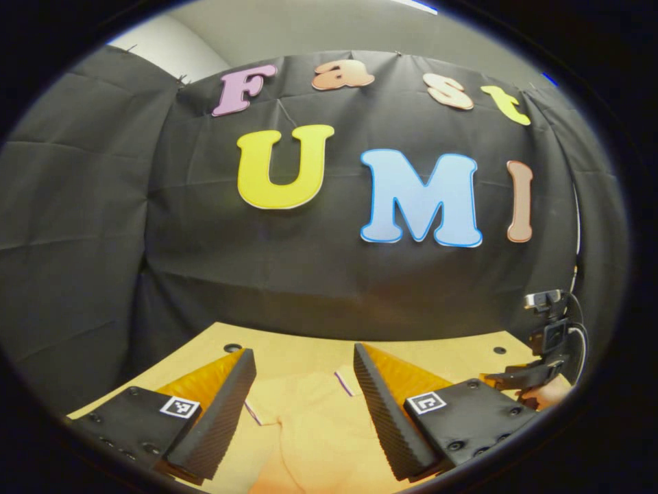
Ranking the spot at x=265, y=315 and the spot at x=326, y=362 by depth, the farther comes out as the spot at x=265, y=315.
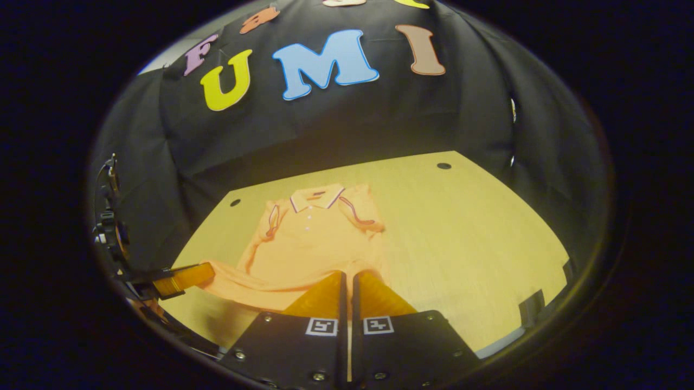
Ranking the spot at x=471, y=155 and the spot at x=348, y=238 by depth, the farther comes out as the spot at x=471, y=155.
